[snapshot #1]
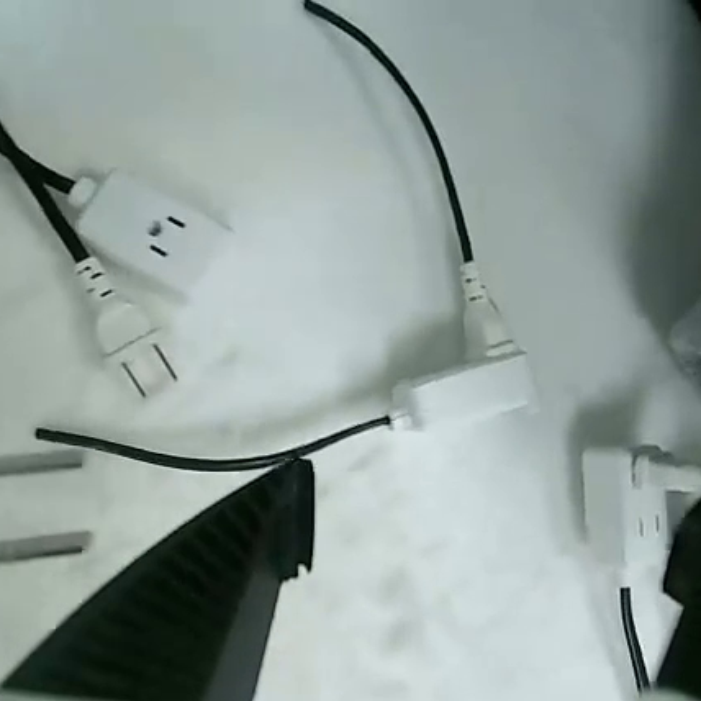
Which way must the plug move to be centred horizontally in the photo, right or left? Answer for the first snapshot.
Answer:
right
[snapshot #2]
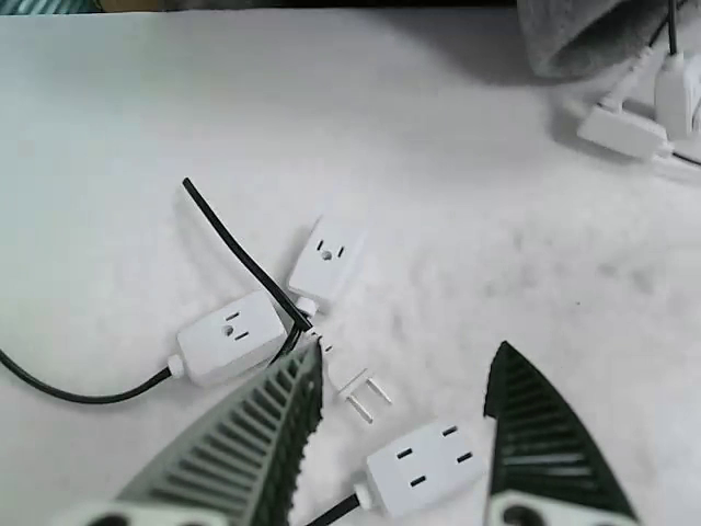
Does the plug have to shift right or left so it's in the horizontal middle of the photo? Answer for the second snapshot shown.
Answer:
right
